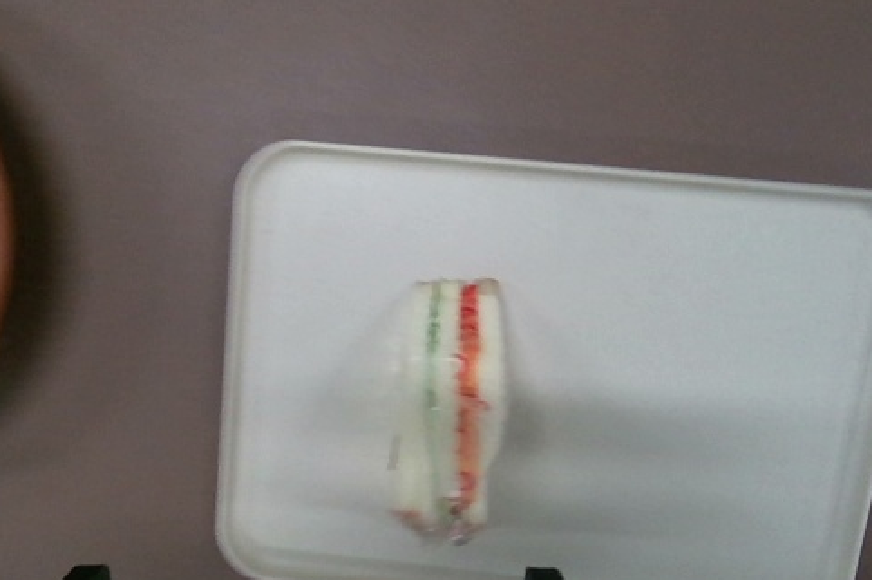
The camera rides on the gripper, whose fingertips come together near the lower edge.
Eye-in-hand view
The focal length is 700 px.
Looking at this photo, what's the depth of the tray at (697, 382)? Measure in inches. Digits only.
15.9
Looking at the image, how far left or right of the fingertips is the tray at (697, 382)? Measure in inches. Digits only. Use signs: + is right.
7.8
